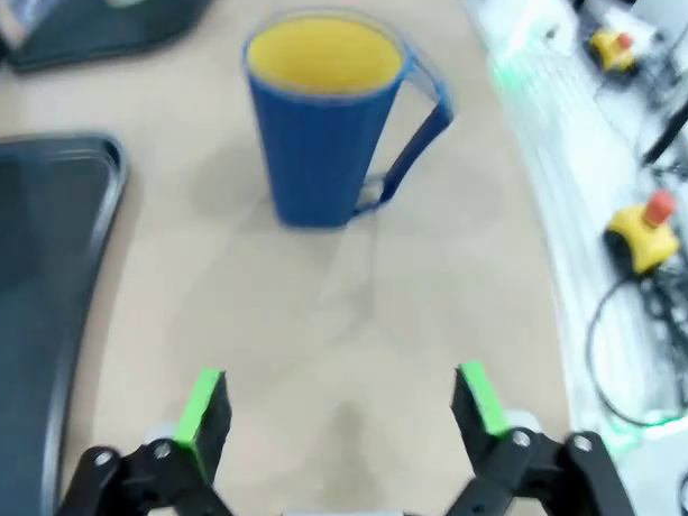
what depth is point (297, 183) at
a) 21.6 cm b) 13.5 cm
a) 21.6 cm
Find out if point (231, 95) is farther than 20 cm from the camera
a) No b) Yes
b) Yes
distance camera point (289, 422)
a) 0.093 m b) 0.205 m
b) 0.205 m
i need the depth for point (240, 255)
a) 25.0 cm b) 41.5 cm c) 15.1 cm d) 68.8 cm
a) 25.0 cm
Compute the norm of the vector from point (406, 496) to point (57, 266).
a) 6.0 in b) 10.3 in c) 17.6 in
b) 10.3 in
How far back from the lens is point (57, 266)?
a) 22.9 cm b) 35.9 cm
a) 22.9 cm
